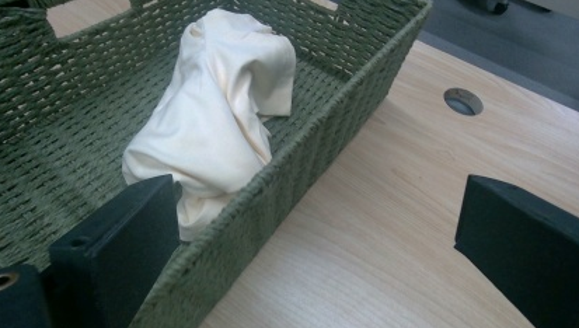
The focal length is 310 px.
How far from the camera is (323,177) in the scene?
303mm

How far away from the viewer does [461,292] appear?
0.821 feet

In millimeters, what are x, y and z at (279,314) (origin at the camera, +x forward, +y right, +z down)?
(231, -7, 115)

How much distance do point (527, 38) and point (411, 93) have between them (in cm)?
169.4

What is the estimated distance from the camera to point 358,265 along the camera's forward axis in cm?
25.6

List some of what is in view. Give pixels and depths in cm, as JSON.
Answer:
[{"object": "tabletop", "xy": [461, 103], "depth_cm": 38.5}, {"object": "cream cloth", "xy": [219, 115], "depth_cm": 24.8}]

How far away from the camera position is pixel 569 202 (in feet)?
1.02

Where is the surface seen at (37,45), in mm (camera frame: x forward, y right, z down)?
(263, -219, -103)

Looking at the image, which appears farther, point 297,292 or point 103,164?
point 103,164

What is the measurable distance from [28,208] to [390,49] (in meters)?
0.32

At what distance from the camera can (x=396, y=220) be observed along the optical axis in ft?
0.93

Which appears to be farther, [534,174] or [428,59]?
[428,59]

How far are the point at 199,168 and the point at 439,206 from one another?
226 millimetres

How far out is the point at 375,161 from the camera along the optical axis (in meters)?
0.32

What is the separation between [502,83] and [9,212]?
1.870ft

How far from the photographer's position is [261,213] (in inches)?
7.52

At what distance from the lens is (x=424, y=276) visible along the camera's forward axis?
0.26 meters

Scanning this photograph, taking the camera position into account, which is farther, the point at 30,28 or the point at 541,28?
the point at 541,28
